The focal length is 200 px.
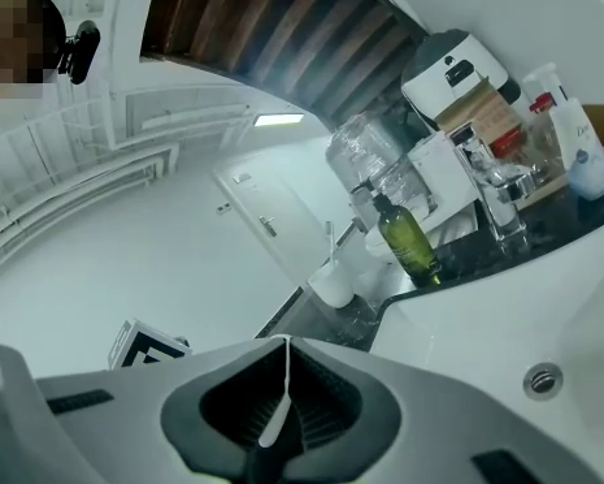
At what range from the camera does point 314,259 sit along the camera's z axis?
2.901 m

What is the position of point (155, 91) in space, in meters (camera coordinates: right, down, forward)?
(-1.382, -1.448, 1.314)

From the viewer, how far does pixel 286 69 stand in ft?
4.745

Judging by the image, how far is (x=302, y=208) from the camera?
317.3 centimetres

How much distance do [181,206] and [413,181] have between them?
2303 millimetres

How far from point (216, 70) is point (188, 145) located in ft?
4.429

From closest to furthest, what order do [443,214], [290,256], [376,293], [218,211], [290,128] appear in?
[376,293], [443,214], [218,211], [290,256], [290,128]

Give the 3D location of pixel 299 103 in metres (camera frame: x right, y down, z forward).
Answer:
(-0.014, -1.370, 1.709)

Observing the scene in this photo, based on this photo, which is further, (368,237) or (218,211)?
(218,211)

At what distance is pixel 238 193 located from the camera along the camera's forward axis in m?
2.572

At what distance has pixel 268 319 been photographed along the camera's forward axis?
2.131 m

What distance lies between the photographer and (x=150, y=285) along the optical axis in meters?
1.546

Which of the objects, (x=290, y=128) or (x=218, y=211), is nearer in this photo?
(x=218, y=211)

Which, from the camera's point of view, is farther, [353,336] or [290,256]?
[290,256]

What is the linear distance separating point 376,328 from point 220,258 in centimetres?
207.6

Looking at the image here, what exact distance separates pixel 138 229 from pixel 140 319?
0.906 metres

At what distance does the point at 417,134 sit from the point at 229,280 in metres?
2.389

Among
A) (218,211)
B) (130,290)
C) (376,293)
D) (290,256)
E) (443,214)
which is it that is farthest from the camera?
(290,256)

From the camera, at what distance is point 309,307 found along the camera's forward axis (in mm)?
507

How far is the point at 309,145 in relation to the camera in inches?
165.30

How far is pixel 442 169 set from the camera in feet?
2.361

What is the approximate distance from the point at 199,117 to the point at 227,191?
992mm

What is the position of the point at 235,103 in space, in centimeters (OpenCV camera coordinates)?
(-81.9, -175.4, 209.8)
